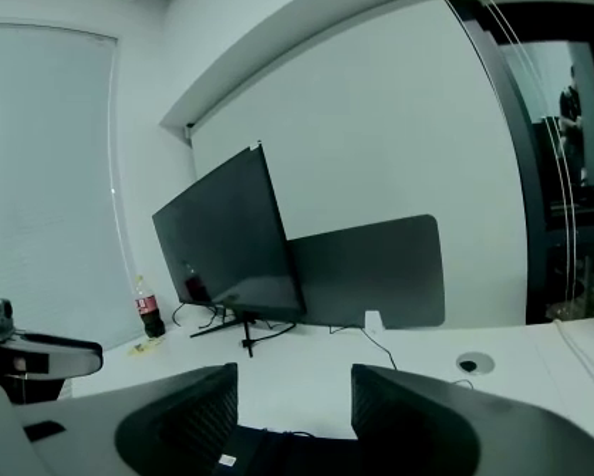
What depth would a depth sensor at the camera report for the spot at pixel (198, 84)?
About 0.843 m

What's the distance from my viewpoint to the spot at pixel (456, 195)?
About 0.512 m

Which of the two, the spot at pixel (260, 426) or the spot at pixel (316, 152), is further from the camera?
The spot at pixel (316, 152)

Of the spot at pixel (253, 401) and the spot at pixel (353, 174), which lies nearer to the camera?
The spot at pixel (253, 401)

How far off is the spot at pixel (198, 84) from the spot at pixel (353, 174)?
About 0.820 m

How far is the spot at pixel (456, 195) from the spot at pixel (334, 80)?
About 0.533 m

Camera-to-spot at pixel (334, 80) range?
About 0.657 m

